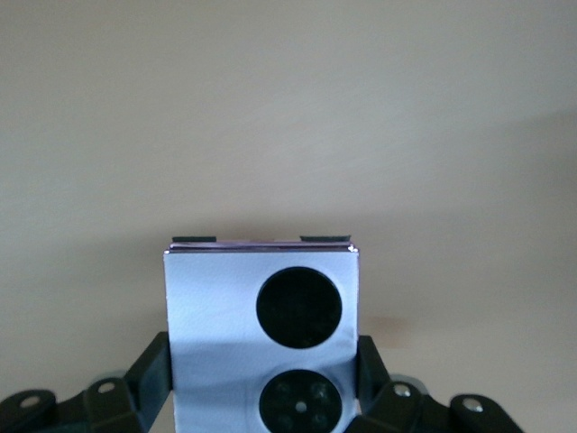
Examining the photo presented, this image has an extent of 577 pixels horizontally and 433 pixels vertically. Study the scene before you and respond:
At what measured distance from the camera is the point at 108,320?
263mm

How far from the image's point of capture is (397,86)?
0.823 feet

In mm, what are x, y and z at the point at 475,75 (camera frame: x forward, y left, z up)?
(251, -134, 104)

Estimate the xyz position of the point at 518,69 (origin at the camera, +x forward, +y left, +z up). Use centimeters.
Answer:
(25.1, -16.6, 10.8)

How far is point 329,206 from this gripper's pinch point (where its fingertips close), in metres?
0.122

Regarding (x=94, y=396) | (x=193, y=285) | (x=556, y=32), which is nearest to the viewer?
(x=94, y=396)

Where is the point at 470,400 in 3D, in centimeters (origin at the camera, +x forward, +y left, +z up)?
(10.0, -5.2, -5.3)

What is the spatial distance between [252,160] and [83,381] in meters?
0.214

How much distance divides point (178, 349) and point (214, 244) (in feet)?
0.147

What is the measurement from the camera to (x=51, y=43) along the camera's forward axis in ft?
0.806

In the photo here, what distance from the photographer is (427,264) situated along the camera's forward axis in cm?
26.2

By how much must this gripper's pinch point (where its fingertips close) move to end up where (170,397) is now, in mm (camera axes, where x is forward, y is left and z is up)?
(100, 81, -77)

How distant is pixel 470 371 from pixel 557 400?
0.074 meters

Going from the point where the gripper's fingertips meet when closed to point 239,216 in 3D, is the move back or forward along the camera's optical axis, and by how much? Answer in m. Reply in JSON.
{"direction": "forward", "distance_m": 0.093}

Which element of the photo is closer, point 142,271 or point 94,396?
point 94,396

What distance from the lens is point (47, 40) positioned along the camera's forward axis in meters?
0.245

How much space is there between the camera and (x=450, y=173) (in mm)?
257

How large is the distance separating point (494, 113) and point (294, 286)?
21.7 cm

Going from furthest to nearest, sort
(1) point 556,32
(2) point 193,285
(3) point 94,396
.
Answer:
1. (1) point 556,32
2. (2) point 193,285
3. (3) point 94,396

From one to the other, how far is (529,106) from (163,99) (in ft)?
0.875

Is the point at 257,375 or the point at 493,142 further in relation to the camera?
the point at 493,142

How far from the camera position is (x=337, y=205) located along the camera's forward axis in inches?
10.14

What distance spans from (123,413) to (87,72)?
0.241m

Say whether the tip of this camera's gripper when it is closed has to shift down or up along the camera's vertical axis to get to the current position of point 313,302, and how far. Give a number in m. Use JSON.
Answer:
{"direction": "up", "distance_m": 0.027}

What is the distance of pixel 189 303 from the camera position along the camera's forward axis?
136mm

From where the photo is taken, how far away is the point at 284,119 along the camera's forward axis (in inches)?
9.92
